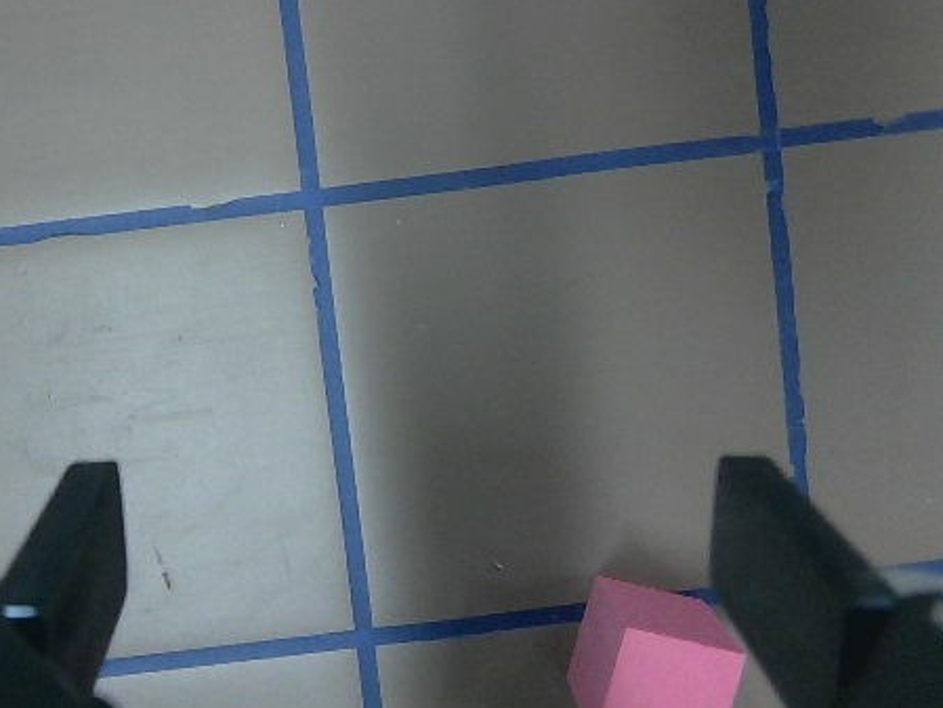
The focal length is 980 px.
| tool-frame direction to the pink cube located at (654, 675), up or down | Down. |
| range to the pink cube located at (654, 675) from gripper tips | 37.2 cm. |
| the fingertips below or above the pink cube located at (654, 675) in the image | Above. |
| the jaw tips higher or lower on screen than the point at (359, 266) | Lower. |
